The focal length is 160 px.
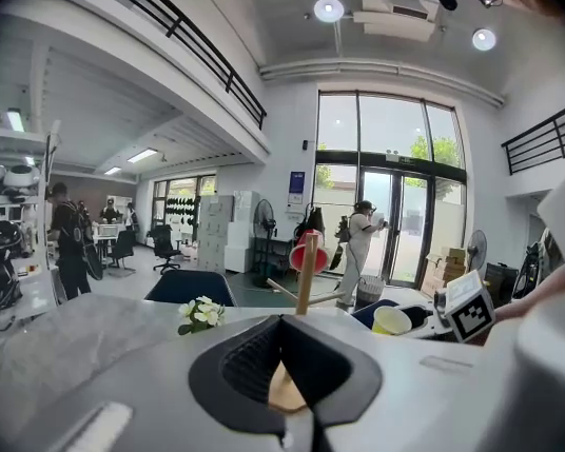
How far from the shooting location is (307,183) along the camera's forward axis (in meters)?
3.208

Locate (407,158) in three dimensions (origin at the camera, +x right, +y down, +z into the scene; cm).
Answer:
(266.8, -149.0, 280.9)

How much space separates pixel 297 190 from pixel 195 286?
2.906 meters

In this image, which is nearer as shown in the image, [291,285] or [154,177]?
[291,285]

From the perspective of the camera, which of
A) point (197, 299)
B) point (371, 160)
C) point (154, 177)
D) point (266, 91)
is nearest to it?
point (197, 299)

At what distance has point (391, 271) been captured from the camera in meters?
2.937

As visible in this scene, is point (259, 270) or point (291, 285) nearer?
point (291, 285)

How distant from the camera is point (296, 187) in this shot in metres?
3.262

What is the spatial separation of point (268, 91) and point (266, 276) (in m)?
4.500

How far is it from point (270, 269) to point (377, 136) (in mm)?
3668

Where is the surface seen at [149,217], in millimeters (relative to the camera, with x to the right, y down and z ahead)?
(-4535, -359, 4491)

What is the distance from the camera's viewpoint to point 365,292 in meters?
1.956

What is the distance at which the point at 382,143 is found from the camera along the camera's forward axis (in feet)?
9.813

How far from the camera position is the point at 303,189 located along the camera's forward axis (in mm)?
3229

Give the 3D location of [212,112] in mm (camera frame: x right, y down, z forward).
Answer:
(-902, -1506, 1759)

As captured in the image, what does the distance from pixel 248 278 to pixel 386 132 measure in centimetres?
429.2

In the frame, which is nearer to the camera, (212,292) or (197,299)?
(197,299)

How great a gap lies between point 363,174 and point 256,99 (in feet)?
9.199

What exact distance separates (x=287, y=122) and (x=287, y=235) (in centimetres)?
258.6

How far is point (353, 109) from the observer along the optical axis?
315.7cm

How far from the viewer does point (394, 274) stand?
9.616 feet

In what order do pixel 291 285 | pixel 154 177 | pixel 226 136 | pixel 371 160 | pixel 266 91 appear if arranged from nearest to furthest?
pixel 226 136 → pixel 291 285 → pixel 371 160 → pixel 266 91 → pixel 154 177

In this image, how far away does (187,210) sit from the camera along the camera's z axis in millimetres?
4484
